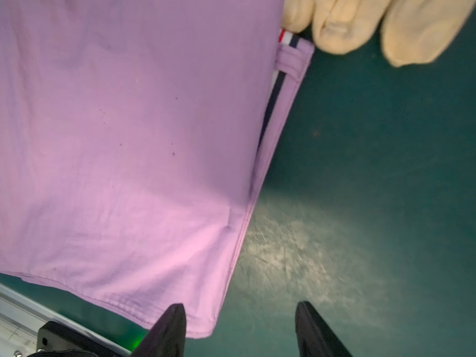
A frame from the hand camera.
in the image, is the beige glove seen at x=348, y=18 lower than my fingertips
no
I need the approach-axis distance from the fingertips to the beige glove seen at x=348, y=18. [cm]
8.0cm
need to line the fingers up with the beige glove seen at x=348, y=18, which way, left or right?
right
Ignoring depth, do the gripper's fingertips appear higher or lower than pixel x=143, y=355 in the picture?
higher
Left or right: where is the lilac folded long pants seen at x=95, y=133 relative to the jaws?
left
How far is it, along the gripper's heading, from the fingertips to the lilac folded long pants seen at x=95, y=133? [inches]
3.3in
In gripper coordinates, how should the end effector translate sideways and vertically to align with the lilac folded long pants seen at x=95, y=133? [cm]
10.7cm to the left, 4.8cm up
